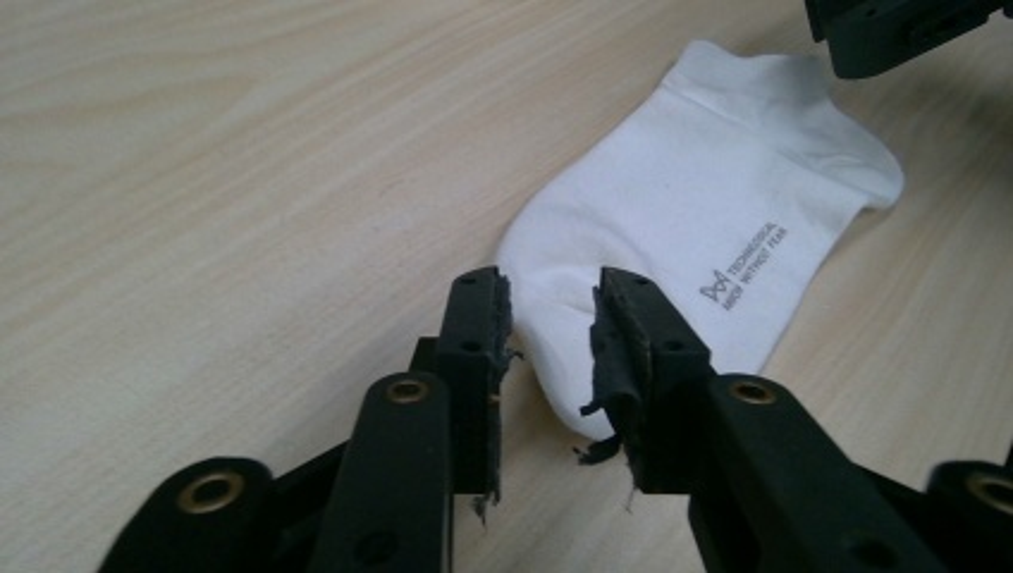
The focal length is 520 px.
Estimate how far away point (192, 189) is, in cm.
13.9
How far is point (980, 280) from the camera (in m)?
0.184
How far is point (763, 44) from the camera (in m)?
0.230
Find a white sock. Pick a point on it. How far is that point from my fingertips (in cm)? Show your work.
Where the fingertips would meet: at (553, 316), depth ≈ 11.2 cm
White sock: at (708, 201), depth ≈ 17.1 cm
Forward = object depth - fingertip depth = 17.1 - 11.2 = 5.9 cm
Right of the fingertips ≈ 5.7 cm
Down from the fingertips ≈ -3.4 cm
Total distance = √(forward² + right² + down²) = √(5.9² + 5.7² + (-3.4)²) = 8.9 cm
